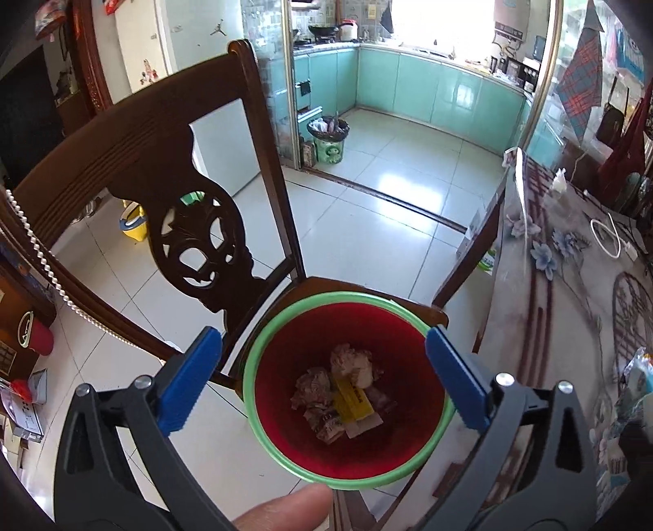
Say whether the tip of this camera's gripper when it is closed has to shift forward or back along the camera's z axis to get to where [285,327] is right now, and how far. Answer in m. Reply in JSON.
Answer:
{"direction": "forward", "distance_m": 0.173}

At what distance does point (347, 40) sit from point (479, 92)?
1.40 metres

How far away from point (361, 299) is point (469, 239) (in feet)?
3.23

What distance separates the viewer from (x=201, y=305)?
41.39 inches

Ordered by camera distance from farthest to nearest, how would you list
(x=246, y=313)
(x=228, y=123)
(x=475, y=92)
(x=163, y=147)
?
(x=475, y=92)
(x=228, y=123)
(x=246, y=313)
(x=163, y=147)

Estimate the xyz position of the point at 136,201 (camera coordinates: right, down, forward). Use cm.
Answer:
(-23.1, -6.7, 23.9)

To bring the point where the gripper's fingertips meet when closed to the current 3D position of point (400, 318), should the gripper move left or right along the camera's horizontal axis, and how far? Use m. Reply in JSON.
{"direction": "right", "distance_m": 0.098}

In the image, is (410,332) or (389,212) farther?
(389,212)

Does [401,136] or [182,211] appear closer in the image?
[182,211]

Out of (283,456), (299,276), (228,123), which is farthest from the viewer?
(228,123)

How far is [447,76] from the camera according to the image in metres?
1.68

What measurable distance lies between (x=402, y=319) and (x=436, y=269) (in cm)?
95.7

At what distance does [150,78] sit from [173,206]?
117.2 cm

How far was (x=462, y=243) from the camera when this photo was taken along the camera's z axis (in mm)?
1146

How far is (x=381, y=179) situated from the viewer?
1.59 meters

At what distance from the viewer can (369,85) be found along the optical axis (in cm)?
217.3

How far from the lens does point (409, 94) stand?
203.9cm

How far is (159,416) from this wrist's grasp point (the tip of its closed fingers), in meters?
0.09

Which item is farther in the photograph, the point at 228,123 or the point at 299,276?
the point at 228,123

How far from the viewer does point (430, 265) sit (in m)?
1.17

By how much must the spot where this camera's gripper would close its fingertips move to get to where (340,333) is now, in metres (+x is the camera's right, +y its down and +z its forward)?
(0.024, 0.088, 0.254)

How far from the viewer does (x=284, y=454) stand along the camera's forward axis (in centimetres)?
20.7

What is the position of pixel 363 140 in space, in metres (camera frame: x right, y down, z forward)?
(0.322, -0.974, 1.939)

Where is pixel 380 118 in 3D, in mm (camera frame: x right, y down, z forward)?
(563, -1406, 2252)

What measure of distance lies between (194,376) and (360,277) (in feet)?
3.54

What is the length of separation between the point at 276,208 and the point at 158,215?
246mm

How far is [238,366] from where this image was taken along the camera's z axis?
1.589 ft
